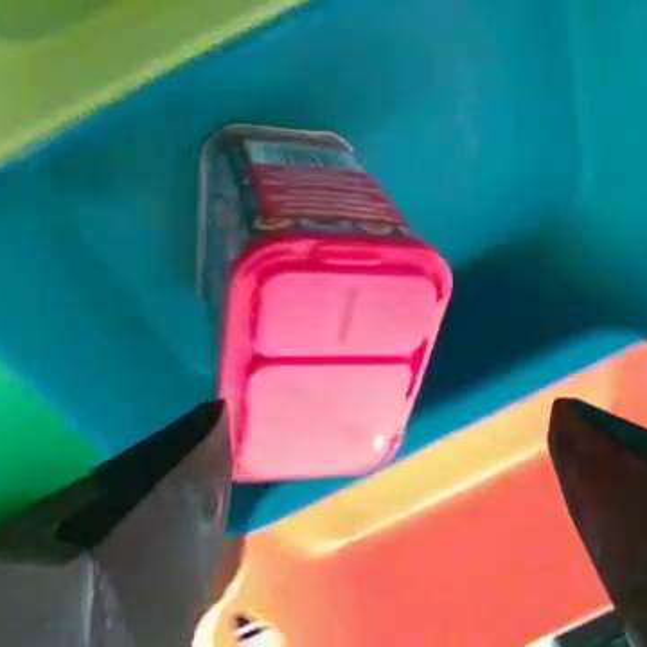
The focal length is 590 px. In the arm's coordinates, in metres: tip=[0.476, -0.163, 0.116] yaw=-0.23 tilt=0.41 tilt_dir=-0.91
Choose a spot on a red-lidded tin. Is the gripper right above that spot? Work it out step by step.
Red-lidded tin: at (324, 284)
Where the gripper would land: (352, 340)
Offset right in the image ≈ -0.006 m
Offset up in the image ≈ 0.016 m
Image right, in the arm's axes = (cos(yaw), sin(yaw)) = (cos(-0.23), sin(-0.23)) = (0.974, -0.228)
Image up, in the arm's axes = (-sin(yaw), cos(yaw)) = (0.228, 0.974)
Move = offset right × image right + offset up × image up = -0.006 × (0.974, -0.228) + 0.016 × (0.228, 0.974) = (-0.002, 0.017) m
Goal = tip + move = (0.476, -0.163) + (-0.002, 0.017) = (0.474, -0.146) m
Distance to move = √((-0.002)² + 0.017²) = 0.017 m
Lined up (within 0.02 m)? 0.017 < 0.02, so yes
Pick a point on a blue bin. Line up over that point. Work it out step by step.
Blue bin: at (547, 119)
Where the gripper would land: (352, 340)
Offset right in the image ≈ 0.098 m
Offset up in the image ≈ 0.021 m
Image right, in the arm's axes = (cos(yaw), sin(yaw)) = (cos(-0.23), sin(-0.23)) = (0.974, -0.228)
Image up, in the arm's axes = (-sin(yaw), cos(yaw)) = (0.228, 0.974)
Move = offset right × image right + offset up × image up = 0.098 × (0.974, -0.228) + 0.021 × (0.228, 0.974) = (0.100, -0.002) m
Goal = tip + move = (0.476, -0.163) + (0.100, -0.002) = (0.576, -0.165) m
Distance to move = √(0.100² + (-0.002)²) = 0.100 m
Lined up already (within 0.02 m)? 0.100 ≥ 0.02, so no
